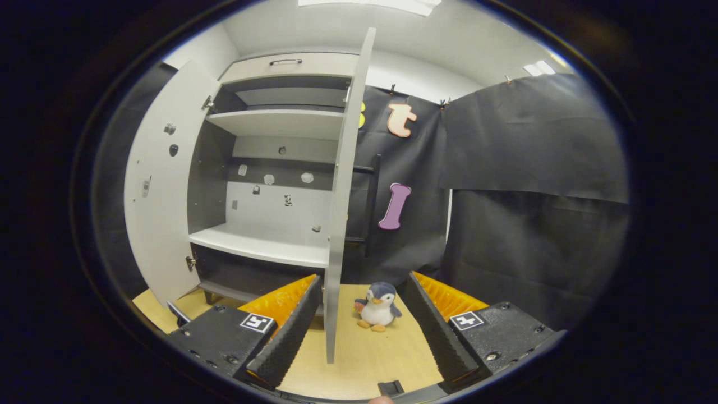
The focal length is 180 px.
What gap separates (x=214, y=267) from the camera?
0.50 m

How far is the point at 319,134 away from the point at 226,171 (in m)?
0.43

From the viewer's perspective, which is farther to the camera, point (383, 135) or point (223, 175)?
point (383, 135)

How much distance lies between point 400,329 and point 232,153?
3.566 feet

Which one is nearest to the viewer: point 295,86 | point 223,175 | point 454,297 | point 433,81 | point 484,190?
point 454,297

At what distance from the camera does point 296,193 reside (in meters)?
0.66

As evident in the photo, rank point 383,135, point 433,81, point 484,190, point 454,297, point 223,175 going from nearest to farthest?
point 454,297 < point 223,175 < point 484,190 < point 383,135 < point 433,81

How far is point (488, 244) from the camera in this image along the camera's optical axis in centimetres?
68.3

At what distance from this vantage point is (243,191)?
2.067 ft

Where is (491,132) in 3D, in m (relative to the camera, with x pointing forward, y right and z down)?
(0.649, 0.661, -0.413)

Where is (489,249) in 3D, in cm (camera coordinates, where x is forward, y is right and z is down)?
(67.4, 62.6, 24.1)

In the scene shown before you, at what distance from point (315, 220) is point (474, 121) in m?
1.01

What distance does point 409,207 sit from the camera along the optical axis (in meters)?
1.02

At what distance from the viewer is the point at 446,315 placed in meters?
0.08

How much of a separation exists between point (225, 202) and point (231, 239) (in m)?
0.23

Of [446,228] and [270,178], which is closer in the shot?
[270,178]

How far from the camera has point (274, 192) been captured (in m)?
0.65

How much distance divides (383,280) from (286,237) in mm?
722

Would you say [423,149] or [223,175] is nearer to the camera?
[223,175]

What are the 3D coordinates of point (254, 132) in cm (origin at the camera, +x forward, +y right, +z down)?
(54.1, -39.5, -31.3)

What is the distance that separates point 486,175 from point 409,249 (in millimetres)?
664

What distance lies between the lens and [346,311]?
2.188 feet

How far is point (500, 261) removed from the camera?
60.3 centimetres
